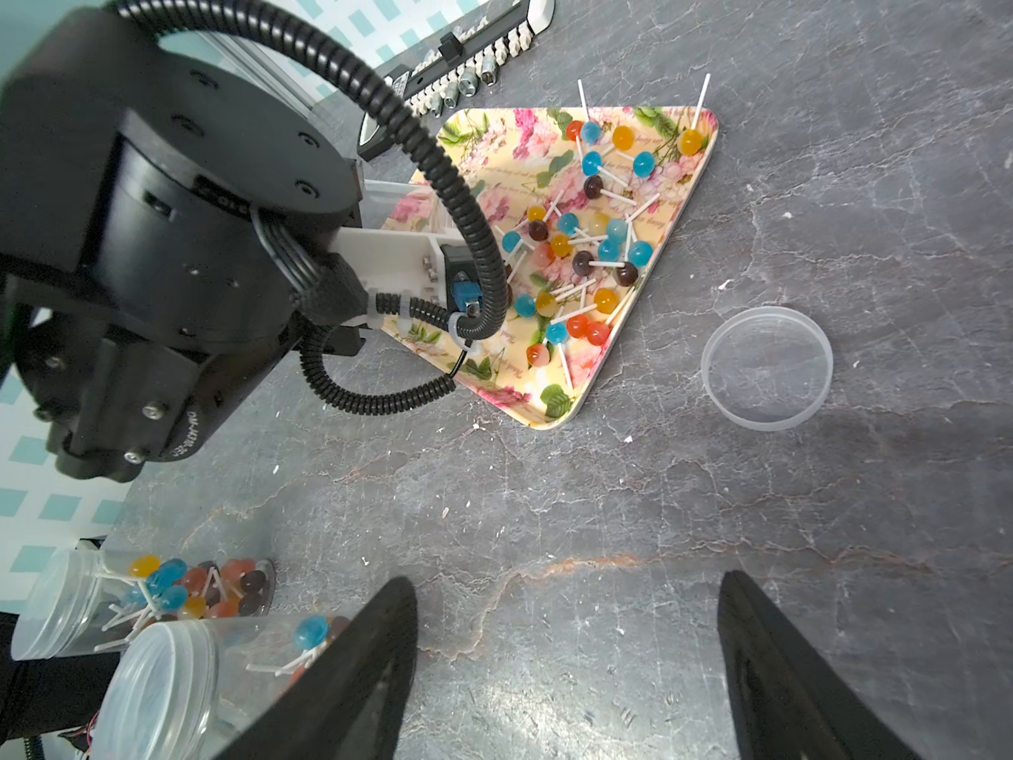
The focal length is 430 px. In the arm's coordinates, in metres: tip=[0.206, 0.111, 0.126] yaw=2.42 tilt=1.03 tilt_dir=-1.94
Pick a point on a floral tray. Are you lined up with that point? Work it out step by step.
Floral tray: pixel (556, 403)
Where the gripper would land if lowered straight down: (699, 608)
Offset right in the image: about -0.071 m
Offset up in the image: about 0.103 m
Image right, in the arm's axes = (cos(yaw), sin(yaw)) = (cos(2.42), sin(2.42)) = (-0.751, 0.661)
Image up, in the arm's axes = (-sin(yaw), cos(yaw)) = (-0.661, -0.751)
Move = offset right * image right + offset up * image up = -0.071 * (-0.751, 0.661) + 0.103 * (-0.661, -0.751) = (-0.015, -0.124) m
Target = tip + move = (0.206, 0.111) + (-0.015, -0.124) = (0.191, -0.013) m
Distance to move = sqrt((-0.015)^2 + (-0.124)^2) = 0.125 m
Lined up (within 0.02 m)? 0.125 >= 0.02, so no
